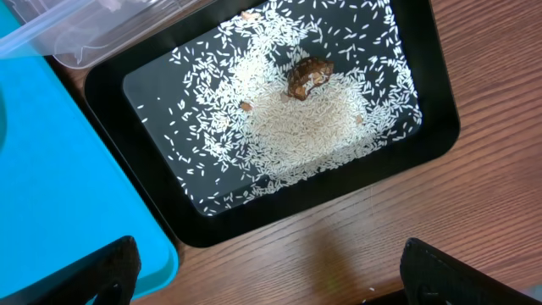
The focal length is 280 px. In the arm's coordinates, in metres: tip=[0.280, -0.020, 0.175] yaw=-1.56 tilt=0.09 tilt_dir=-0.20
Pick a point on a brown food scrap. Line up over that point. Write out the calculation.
Brown food scrap: pixel (313, 69)
Spot straight below the gripper: (266, 124)
Error right in the picture: about 0.040 m
Error up in the picture: about 0.053 m
Picture right, in the arm's axes = (cos(yaw), sin(yaw)) = (cos(-1.56), sin(-1.56)) = (0.011, -1.000)
Picture up, in the arm's axes = (-sin(yaw), cos(yaw)) = (1.000, 0.011)
Move = error right * picture right + error up * picture up = 0.040 * (0.011, -1.000) + 0.053 * (1.000, 0.011) = (0.053, -0.039) m
New position = tip + move = (0.280, -0.020) + (0.053, -0.039) = (0.333, -0.059) m
Distance to move = sqrt(0.053^2 + (-0.039)^2) = 0.066 m
Lined up already (within 0.02 m)? 0.066 >= 0.02, so no
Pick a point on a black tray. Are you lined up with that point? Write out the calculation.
Black tray: pixel (200, 230)
Spot straight below the gripper: (266, 124)
Error right in the picture: about -0.069 m
Error up in the picture: about -0.108 m
Picture right, in the arm's axes = (cos(yaw), sin(yaw)) = (cos(-1.56), sin(-1.56)) = (0.011, -1.000)
Picture up, in the arm's axes = (-sin(yaw), cos(yaw)) = (1.000, 0.011)
Move = error right * picture right + error up * picture up = -0.069 * (0.011, -1.000) + (-0.108) * (1.000, 0.011) = (-0.109, 0.068) m
New position = tip + move = (0.280, -0.020) + (-0.109, 0.068) = (0.171, 0.048) m
Distance to move = sqrt((-0.109)^2 + 0.068^2) = 0.128 m
Lined up (within 0.02 m)? 0.128 >= 0.02, so no
